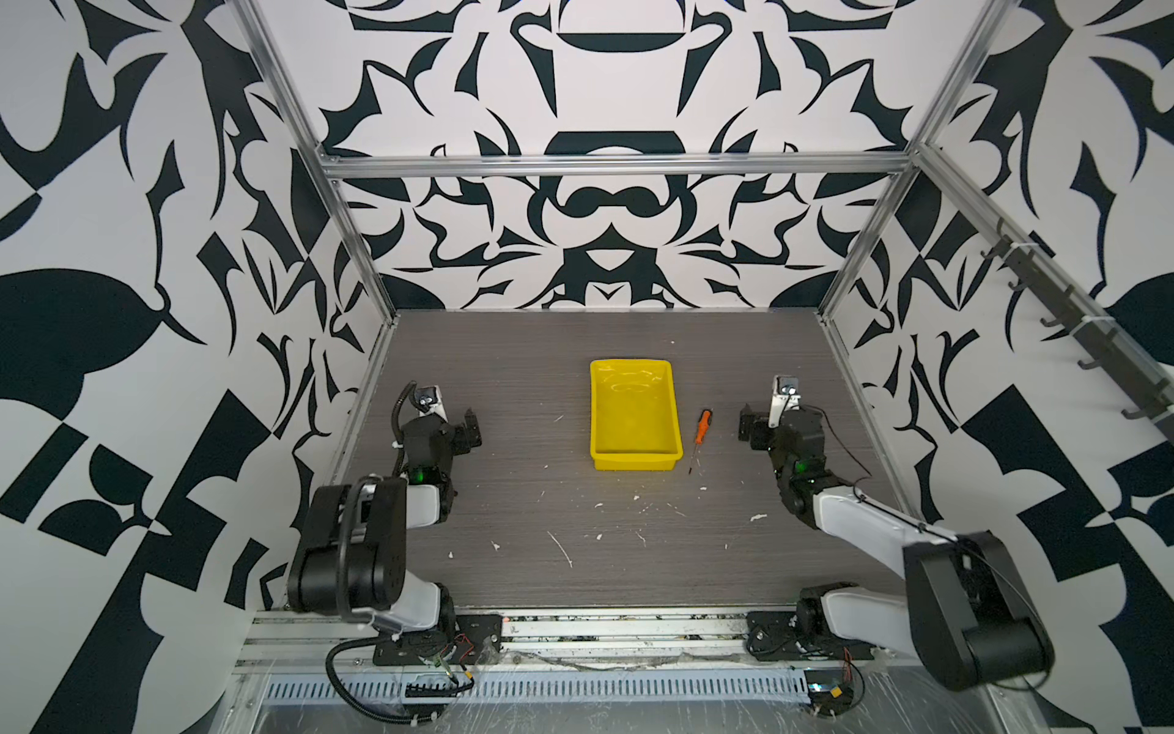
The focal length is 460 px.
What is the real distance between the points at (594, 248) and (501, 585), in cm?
76.0
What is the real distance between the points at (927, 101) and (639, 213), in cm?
58.1
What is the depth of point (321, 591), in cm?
44.0
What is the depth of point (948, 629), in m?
0.419
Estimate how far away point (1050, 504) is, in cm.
67.7
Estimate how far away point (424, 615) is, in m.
0.619
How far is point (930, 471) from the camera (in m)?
0.913
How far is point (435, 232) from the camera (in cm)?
109.8
